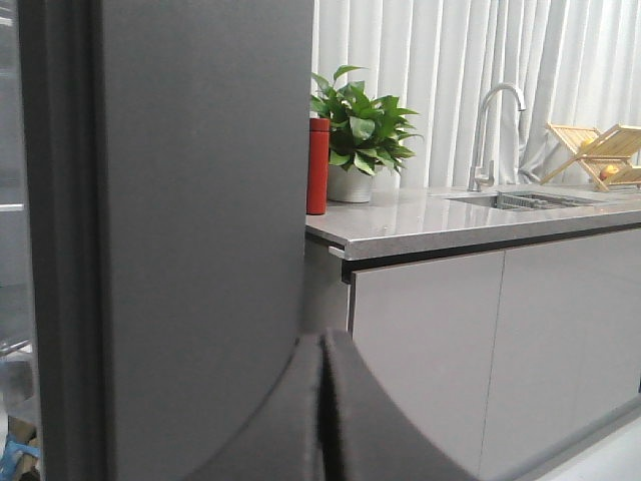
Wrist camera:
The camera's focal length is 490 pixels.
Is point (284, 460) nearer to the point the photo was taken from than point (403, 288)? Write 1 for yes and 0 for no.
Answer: 1
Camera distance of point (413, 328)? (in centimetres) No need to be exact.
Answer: 110 centimeters
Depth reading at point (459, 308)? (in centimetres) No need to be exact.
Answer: 118 centimeters
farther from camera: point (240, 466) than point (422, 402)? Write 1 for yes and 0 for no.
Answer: 0
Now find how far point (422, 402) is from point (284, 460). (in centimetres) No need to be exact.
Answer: 117 centimeters
